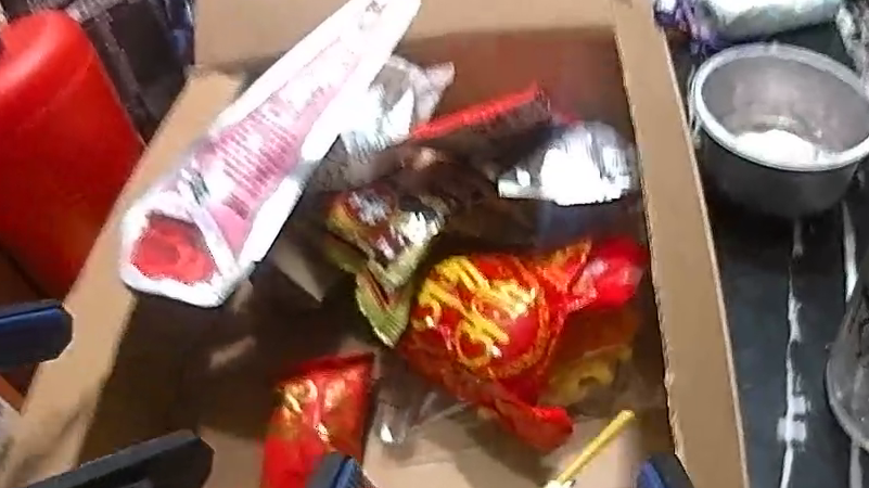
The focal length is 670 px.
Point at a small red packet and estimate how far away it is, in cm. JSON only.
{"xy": [323, 396], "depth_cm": 25.2}
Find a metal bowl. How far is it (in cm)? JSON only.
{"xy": [744, 92], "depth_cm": 33.9}
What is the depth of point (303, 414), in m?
0.246
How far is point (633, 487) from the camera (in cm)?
24.5
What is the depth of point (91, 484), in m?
0.113
